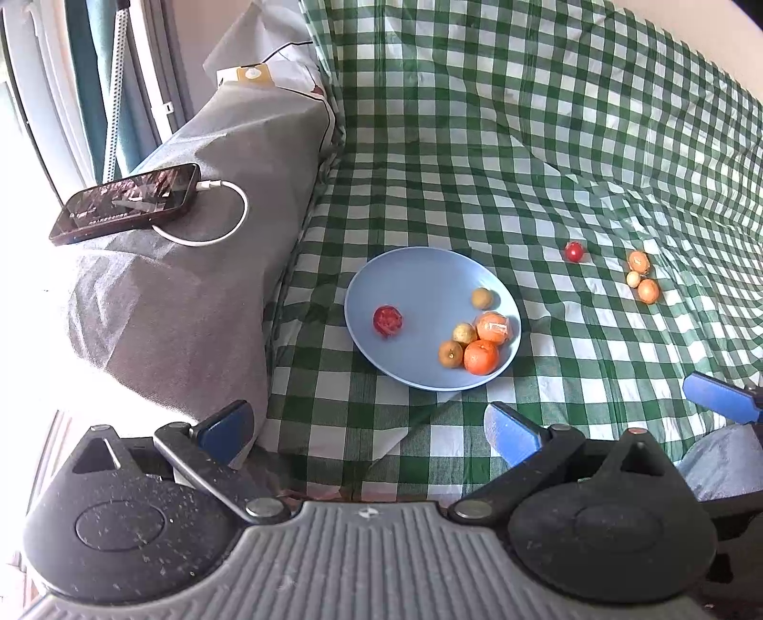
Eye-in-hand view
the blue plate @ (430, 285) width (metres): 0.195
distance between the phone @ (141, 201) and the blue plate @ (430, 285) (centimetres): 32.8
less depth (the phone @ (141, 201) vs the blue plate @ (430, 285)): phone
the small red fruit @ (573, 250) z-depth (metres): 0.468
